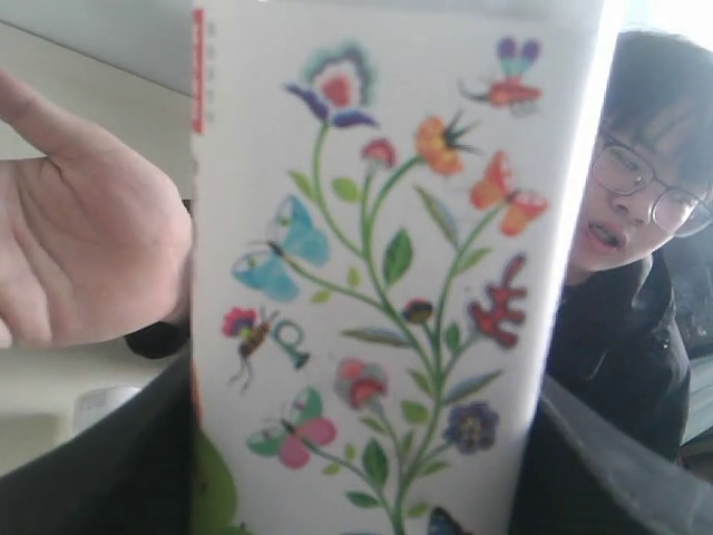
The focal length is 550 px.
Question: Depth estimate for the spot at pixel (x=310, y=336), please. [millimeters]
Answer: Close to 78 mm.

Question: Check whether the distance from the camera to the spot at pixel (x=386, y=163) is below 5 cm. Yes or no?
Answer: no

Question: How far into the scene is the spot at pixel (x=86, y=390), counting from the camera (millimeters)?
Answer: That's 350 mm.

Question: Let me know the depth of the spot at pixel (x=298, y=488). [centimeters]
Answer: Maybe 8.5 cm.

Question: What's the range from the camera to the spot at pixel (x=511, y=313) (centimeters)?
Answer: The spot at pixel (x=511, y=313) sits about 7.5 cm away.

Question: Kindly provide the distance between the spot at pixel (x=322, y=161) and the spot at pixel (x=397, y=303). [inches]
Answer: Roughly 0.9 in in a straight line.

